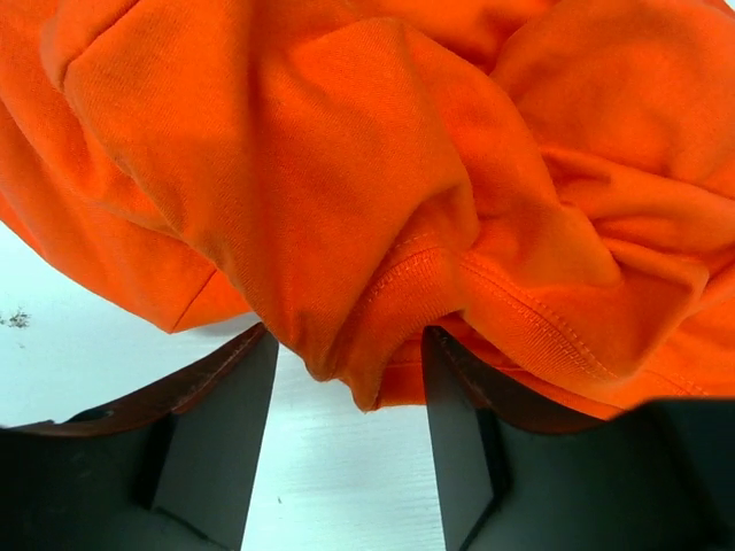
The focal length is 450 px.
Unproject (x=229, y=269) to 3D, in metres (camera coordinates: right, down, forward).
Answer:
(-0.033, -0.003, 0.110)

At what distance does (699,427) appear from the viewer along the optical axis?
1.32 inches

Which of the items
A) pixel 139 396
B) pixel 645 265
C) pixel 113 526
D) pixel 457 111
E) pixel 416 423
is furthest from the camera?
pixel 416 423

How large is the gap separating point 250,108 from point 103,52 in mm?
30

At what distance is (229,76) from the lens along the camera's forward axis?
91 mm

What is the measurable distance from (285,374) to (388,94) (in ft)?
0.449

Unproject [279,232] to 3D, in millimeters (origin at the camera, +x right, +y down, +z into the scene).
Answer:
(-20, -12, 109)

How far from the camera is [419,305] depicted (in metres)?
0.120

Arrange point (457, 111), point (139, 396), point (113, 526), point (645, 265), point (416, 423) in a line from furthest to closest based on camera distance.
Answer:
point (416, 423), point (645, 265), point (457, 111), point (139, 396), point (113, 526)

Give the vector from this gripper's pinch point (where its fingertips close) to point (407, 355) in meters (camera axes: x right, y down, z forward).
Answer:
(0.020, 0.007, 0.000)

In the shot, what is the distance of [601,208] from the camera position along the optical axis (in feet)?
0.455

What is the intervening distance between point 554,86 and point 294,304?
103mm

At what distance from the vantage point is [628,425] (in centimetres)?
3.9

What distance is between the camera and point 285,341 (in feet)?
0.387

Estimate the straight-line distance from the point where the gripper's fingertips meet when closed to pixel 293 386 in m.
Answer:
0.070

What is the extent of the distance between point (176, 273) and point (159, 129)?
6.9cm

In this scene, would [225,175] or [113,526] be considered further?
[225,175]

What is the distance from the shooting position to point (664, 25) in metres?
0.122

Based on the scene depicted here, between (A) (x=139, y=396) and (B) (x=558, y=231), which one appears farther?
(B) (x=558, y=231)

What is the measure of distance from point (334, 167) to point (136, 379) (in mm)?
155

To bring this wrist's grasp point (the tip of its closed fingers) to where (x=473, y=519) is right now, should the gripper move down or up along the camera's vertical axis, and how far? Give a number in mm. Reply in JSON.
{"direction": "down", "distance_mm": 26}

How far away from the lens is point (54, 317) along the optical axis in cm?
19.8

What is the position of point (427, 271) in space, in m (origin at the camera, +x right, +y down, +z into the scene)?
(0.018, -0.003, 0.122)

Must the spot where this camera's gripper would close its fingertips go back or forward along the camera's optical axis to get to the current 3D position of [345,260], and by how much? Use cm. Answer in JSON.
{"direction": "back", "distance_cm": 4.0}

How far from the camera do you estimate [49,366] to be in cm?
20.1

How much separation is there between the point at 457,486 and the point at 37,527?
0.073m

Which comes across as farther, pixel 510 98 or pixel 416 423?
pixel 416 423
